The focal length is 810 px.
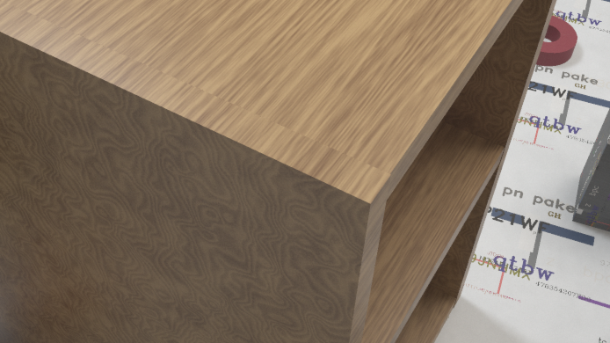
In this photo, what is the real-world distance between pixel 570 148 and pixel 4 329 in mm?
550

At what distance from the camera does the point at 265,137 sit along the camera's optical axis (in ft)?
0.928

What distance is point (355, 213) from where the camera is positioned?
272mm

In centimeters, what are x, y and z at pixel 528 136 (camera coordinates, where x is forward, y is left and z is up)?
(82.1, -22.5, 3.5)

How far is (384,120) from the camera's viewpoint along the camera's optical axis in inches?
11.47

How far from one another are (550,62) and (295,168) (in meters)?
0.683

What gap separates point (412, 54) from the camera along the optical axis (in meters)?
0.316

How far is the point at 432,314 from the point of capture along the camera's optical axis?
0.660 metres

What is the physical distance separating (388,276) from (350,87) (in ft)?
0.620

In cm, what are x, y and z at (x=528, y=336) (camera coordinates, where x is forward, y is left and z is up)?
(66.8, -18.2, -13.4)

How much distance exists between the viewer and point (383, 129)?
288 mm

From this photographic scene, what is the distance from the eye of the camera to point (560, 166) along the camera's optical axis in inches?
31.30

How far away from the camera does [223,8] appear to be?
33.1cm

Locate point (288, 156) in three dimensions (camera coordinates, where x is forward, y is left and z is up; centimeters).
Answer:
(27.7, 0.6, 0.5)

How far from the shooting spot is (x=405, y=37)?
1.060ft
